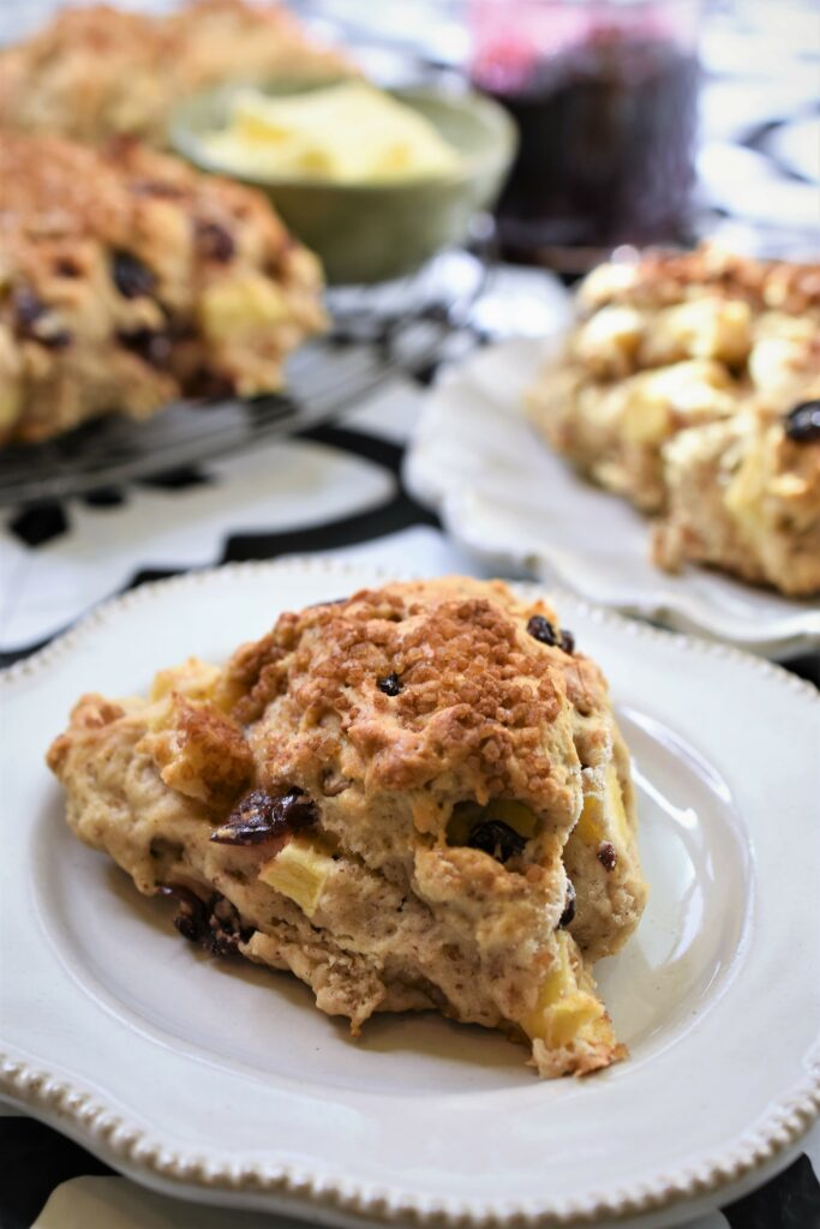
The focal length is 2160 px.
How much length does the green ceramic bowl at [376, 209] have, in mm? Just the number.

91

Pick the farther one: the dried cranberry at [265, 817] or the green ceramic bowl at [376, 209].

green ceramic bowl

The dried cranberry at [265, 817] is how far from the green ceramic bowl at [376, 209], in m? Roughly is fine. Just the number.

0.27

